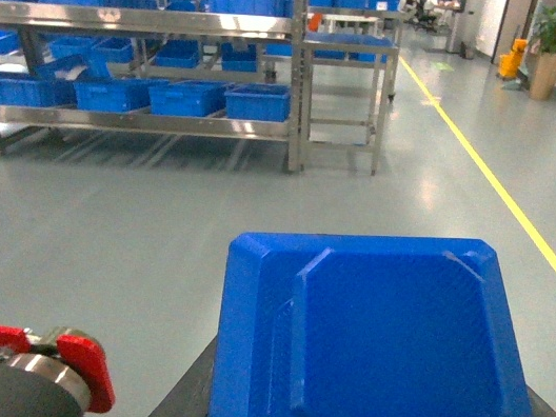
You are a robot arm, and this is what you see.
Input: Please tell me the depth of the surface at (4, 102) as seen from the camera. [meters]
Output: 2.680
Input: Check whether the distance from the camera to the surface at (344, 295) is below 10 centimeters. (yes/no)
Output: Yes.
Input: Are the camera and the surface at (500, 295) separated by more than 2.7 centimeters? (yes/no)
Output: Yes.
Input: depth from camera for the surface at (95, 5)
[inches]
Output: 92.6
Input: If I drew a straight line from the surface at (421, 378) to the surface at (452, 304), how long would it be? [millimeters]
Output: 12
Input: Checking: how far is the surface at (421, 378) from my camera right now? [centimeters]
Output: 6.1
